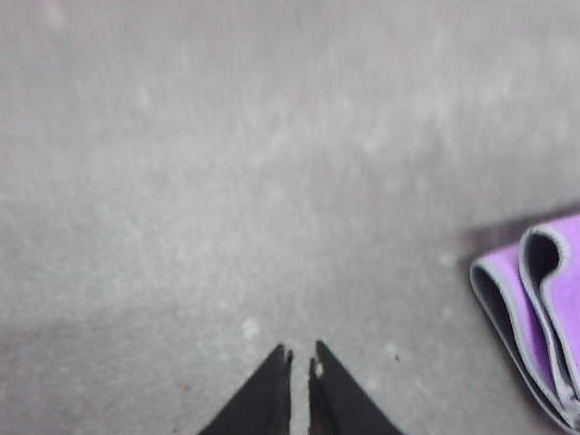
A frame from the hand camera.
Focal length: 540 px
Is the surface at (191,206) at a shallower depth than the surface at (569,159)? (Y/N)

Y

From the camera, how far is the surface at (236,404)? No need to be exact.

10 centimeters

Estimate the distance that separates the surface at (191,206) and the surface at (450,289). No need to be exact.

16 centimeters

Depth reading at the surface at (450,289)? No need to be exact.

32 centimeters

Checking: how far is the surface at (500,368) from the surface at (488,5)? No need to be exact.

30 centimeters

